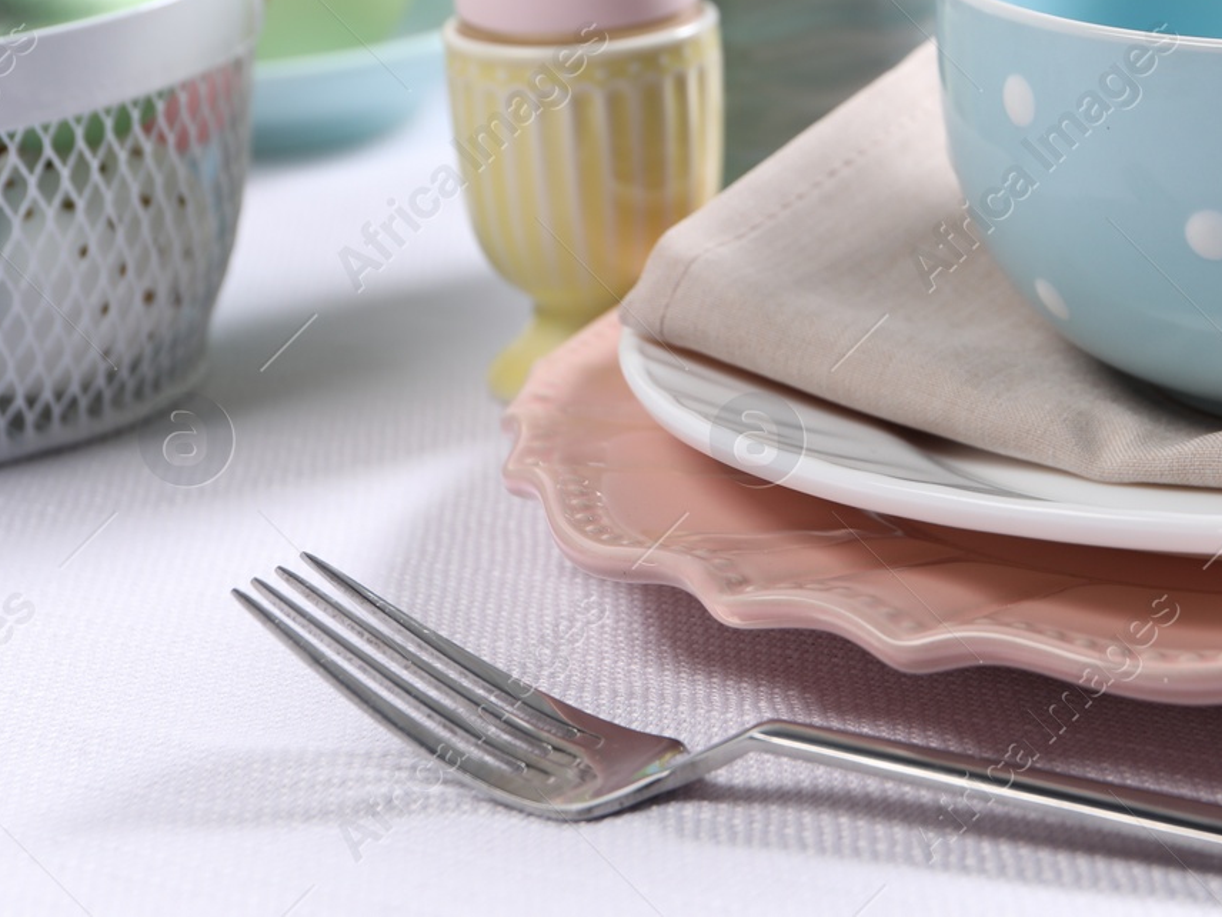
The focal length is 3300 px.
Prompt: i wonder if the yellow ceramic egg cup at (x=586, y=162) is wider than 10 centimetres
Response: Nope.

Prompt: The yellow ceramic egg cup at (x=586, y=162), length end to end, in centimeters?
Response: 8.0 centimetres.

Prompt: Estimate how far from the lens the yellow ceramic egg cup at (x=586, y=162) is. Report lengths in centimeters.
Response: 59.9 centimetres.

